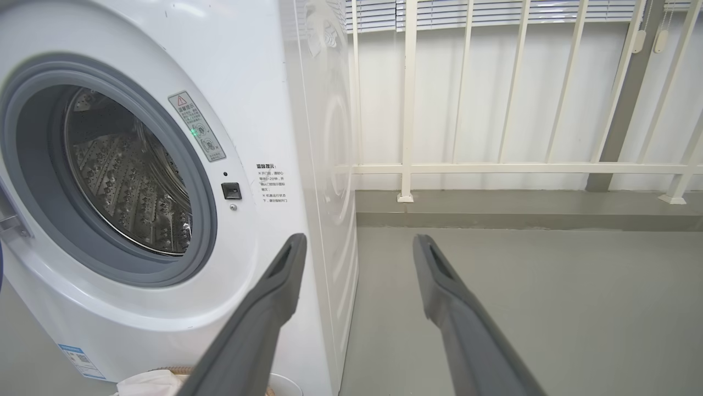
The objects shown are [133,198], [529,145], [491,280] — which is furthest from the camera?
[529,145]

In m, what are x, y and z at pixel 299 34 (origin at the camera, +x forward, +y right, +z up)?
(0.290, -0.057, 0.201)

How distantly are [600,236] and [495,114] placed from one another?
2.200 ft

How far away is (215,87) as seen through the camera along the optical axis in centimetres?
27.8

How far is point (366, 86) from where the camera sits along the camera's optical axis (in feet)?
4.046

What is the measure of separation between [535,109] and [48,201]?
1574 millimetres

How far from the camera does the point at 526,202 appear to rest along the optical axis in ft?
4.058

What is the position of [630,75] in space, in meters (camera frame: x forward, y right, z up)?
(1.060, 1.169, 0.608)

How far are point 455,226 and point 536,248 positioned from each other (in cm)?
31.6

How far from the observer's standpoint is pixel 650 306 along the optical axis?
0.731 metres

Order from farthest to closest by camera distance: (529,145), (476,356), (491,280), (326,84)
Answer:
(529,145) → (491,280) → (326,84) → (476,356)

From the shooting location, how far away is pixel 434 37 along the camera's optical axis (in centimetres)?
112.2

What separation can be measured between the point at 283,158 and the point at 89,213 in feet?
1.518

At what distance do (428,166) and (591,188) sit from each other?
2.828 ft

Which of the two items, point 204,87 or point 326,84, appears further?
point 326,84

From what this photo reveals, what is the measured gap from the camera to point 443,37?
111.8cm

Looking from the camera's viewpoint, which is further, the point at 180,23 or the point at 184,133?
the point at 184,133

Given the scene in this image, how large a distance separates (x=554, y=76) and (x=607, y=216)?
0.628 metres

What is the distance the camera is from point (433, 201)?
4.271 feet

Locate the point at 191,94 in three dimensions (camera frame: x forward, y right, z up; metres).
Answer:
(0.302, -0.181, 0.143)

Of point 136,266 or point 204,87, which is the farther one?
point 136,266

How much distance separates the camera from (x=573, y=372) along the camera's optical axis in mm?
586

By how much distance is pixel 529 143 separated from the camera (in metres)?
1.226
